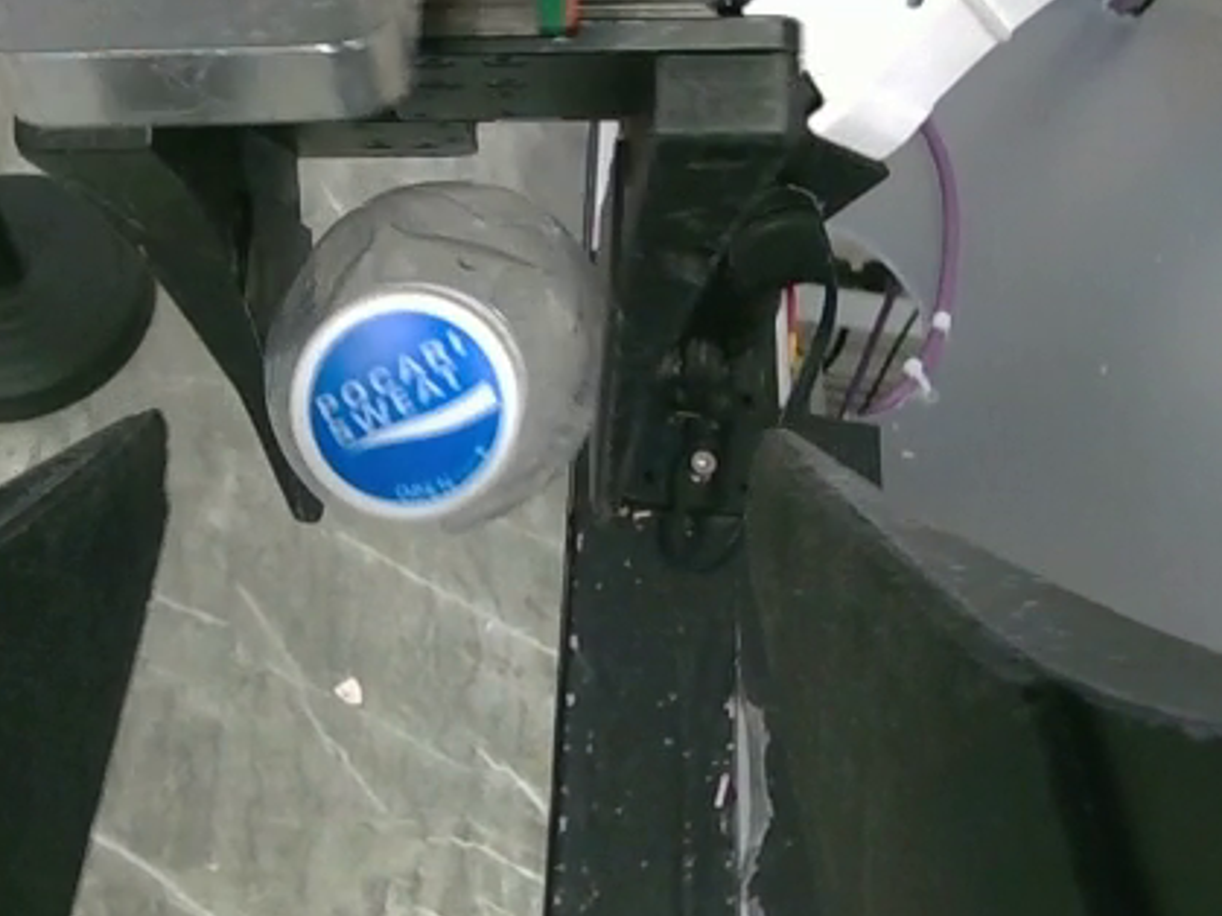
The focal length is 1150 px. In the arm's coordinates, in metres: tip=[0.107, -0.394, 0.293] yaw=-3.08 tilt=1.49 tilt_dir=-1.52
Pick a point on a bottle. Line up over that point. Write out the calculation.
Bottle: at (438, 331)
Spot straight below the gripper: (458, 452)
Error right in the image: about -0.003 m
Error up in the image: about 0.008 m
Image right, in the arm's axes = (cos(yaw), sin(yaw)) = (cos(-3.08), sin(-3.08)) = (-0.998, -0.062)
Image up, in the arm's axes = (-sin(yaw), cos(yaw)) = (0.062, -0.998)
Move = error right * image right + error up * image up = -0.003 * (-0.998, -0.062) + 0.008 * (0.062, -0.998) = (0.003, -0.008) m
Target = tip + move = (0.107, -0.394) + (0.003, -0.008) = (0.110, -0.402) m
Length of the move = sqrt(0.003^2 + (-0.008)^2) = 0.009 m
Lined up to begin with (within 0.02 m)? 0.009 < 0.02, so yes
